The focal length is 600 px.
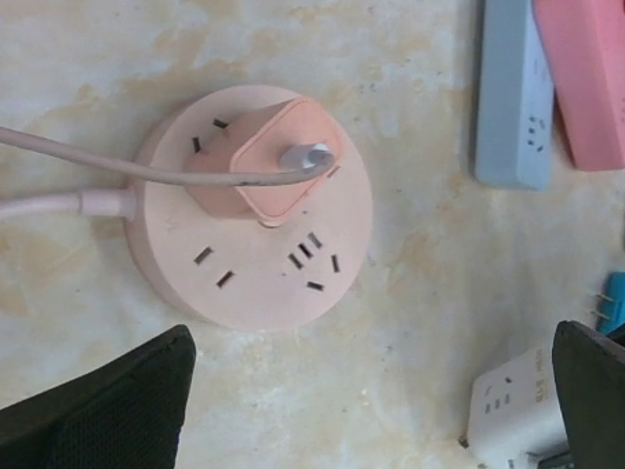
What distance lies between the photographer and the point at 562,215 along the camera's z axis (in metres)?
0.379

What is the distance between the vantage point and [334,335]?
11.54 inches

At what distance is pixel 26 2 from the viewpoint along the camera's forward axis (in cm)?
23.0

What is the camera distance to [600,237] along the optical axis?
40.0cm

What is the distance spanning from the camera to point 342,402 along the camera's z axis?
0.295m

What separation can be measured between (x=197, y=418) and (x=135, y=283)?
0.211 feet

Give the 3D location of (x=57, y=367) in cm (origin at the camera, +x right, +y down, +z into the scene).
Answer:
(-9.5, 5.0, 23.3)

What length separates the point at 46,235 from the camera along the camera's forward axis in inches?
9.11

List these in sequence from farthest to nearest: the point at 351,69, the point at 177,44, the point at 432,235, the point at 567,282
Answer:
1. the point at 567,282
2. the point at 432,235
3. the point at 351,69
4. the point at 177,44

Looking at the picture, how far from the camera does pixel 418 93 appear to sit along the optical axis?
0.319m

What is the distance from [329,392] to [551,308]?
172 millimetres

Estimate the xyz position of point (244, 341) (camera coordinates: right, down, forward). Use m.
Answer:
(-0.029, 0.048, 0.270)

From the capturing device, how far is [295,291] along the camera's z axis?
25.0cm

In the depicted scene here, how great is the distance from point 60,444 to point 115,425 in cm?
1.8

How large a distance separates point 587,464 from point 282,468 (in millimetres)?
187

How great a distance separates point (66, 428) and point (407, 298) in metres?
0.244

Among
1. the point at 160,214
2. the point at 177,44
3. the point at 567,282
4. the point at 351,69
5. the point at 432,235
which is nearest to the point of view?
the point at 160,214

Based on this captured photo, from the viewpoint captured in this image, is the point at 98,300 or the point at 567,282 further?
the point at 567,282

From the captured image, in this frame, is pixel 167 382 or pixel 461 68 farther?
pixel 461 68

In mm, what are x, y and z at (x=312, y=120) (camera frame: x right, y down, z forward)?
(1, -37, 197)

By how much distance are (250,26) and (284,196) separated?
11.0cm

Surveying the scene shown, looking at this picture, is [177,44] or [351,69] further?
[351,69]

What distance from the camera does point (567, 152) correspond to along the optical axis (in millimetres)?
382
